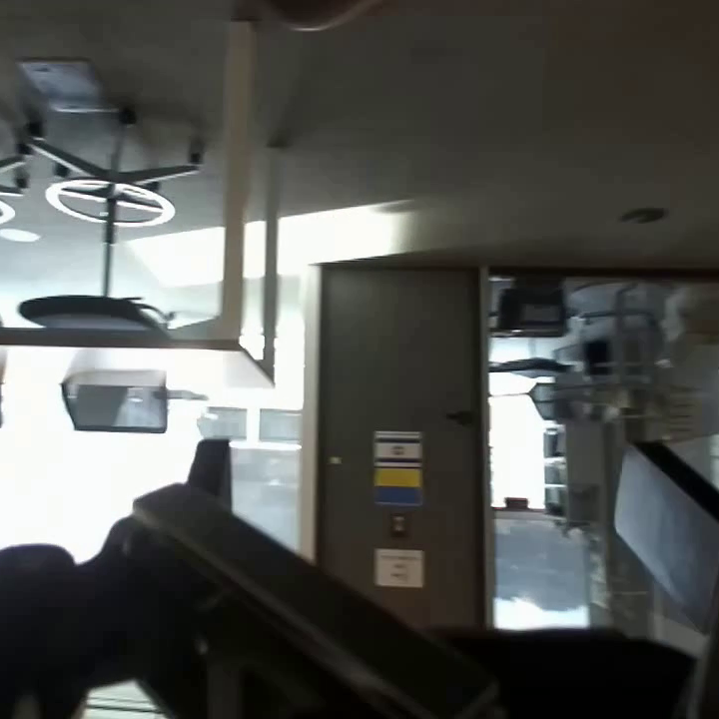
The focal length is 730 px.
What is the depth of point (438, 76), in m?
2.565
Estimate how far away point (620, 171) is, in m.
3.300
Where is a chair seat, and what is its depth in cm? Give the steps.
Pixel: (93, 313)
Edge pixels: (18, 310), (149, 315)
Size in pixels = √((149 - 18)² + (315 - 310)²) = 131 px
Actual size ≈ 51.4 cm
Depth = focal length · actual size / size in pixels = 730 · 51.4 / 131 = 286.4 cm
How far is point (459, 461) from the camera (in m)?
4.956
